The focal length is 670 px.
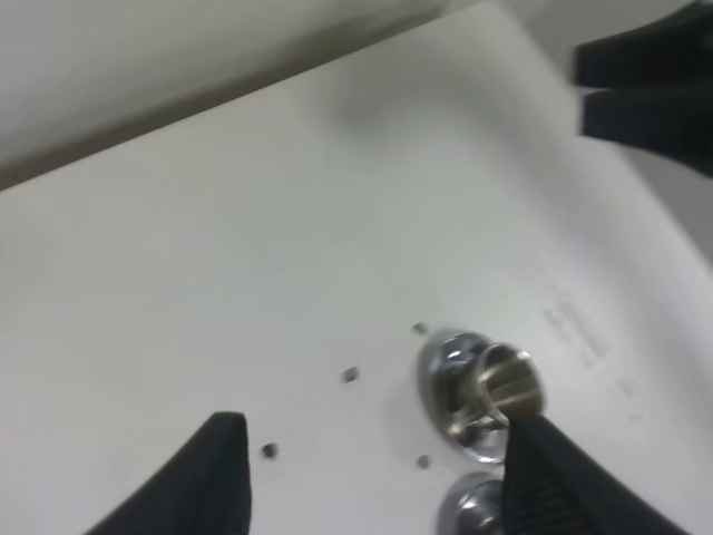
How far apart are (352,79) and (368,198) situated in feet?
0.403

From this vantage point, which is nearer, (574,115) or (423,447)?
(423,447)

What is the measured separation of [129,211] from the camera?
16.43 inches

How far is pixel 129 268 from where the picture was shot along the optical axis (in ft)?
1.322

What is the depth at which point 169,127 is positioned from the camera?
45.7 cm

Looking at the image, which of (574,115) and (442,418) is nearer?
(442,418)

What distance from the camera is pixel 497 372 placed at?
0.496 m

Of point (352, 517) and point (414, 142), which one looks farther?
point (414, 142)

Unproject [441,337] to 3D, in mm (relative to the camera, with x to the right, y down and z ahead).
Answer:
(61, 50, 518)

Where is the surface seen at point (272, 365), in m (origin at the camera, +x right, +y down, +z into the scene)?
(-0.057, 0.059, 0.429)

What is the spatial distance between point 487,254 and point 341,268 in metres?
0.160

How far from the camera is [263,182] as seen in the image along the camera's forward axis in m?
0.482

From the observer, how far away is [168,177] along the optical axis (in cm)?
44.1

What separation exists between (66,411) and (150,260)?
0.335 ft

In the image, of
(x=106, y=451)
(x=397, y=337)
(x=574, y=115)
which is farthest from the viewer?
(x=574, y=115)

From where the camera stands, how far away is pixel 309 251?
0.480 m

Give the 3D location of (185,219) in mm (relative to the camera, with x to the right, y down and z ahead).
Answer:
(-114, -34, 436)

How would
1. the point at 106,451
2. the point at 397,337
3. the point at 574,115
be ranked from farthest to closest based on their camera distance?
the point at 574,115, the point at 397,337, the point at 106,451

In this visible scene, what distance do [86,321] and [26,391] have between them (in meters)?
0.049

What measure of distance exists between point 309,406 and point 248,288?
8.6 centimetres

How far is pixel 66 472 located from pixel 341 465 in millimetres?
161

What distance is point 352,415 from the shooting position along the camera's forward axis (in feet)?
1.463

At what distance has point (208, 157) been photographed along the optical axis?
46.4 centimetres
